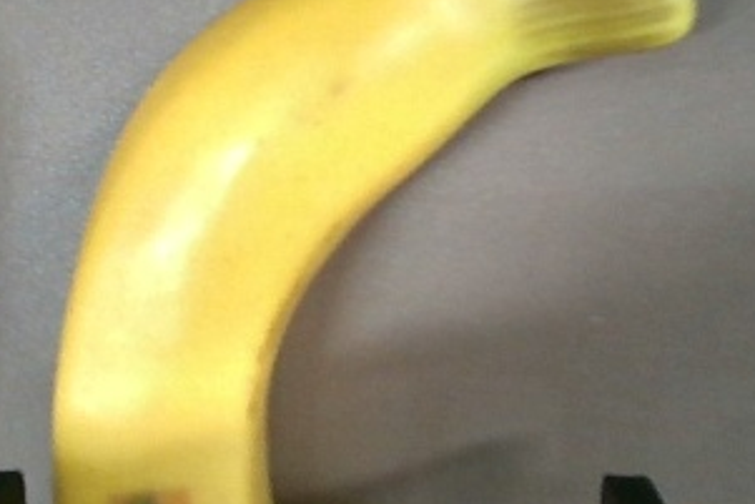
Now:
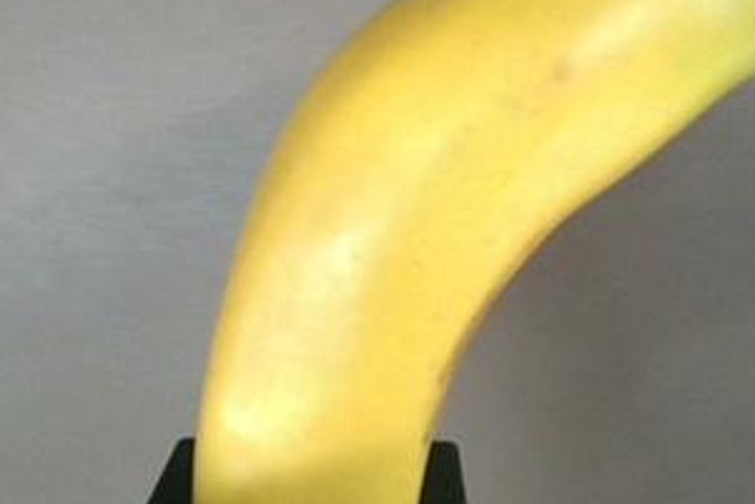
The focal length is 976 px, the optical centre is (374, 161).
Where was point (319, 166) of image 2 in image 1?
moved
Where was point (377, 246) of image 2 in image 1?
moved
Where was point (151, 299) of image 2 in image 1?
[509, 278]
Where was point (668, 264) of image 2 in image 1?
out of view
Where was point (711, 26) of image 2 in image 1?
moved
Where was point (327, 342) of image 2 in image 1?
moved
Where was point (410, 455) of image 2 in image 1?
moved
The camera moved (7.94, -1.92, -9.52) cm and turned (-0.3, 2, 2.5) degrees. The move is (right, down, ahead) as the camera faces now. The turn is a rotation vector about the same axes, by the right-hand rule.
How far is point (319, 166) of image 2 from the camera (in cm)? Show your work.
Same point in image 1: it moved, so can't triangulate
Depth by eye ≈ 12.3 cm
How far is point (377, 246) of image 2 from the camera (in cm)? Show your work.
Same point in image 1: it moved, so can't triangulate
Depth by eye ≈ 11.9 cm
